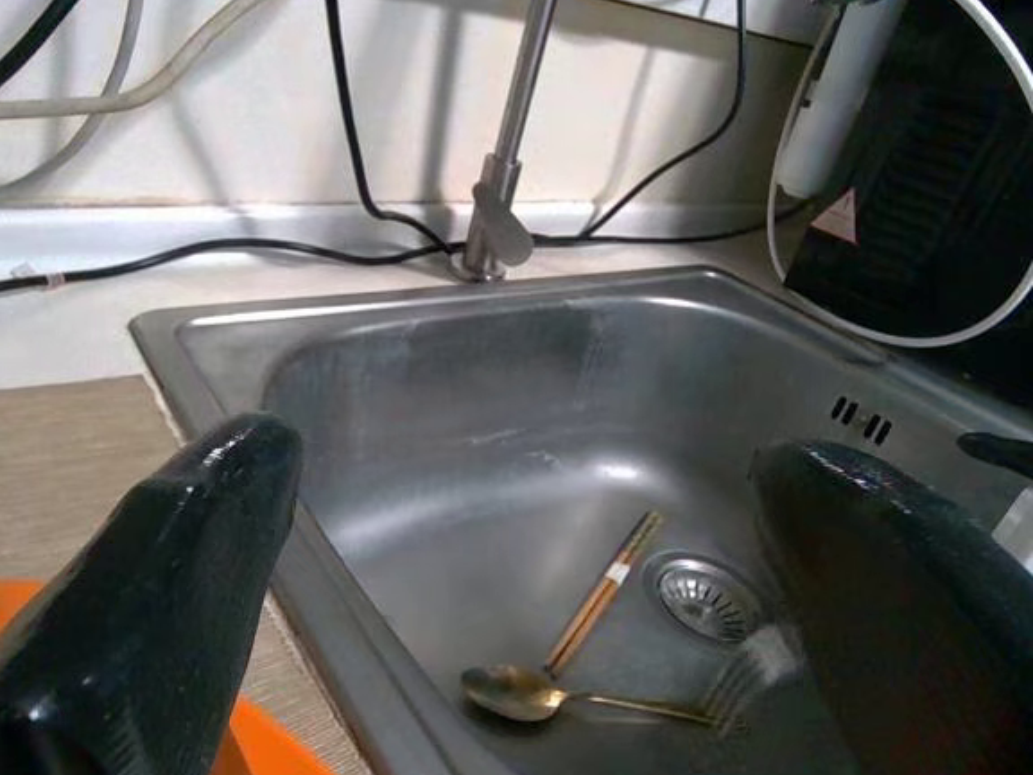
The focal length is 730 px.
Q1. Ignore everything else; how wide is the drain?
A. 190 millimetres
B. 87 millimetres
A1. B. 87 millimetres

Q2. Is the chopstick nearer to the camera than the spoon, or the other way round?
A. the chopstick
B. the spoon
A2. B. the spoon

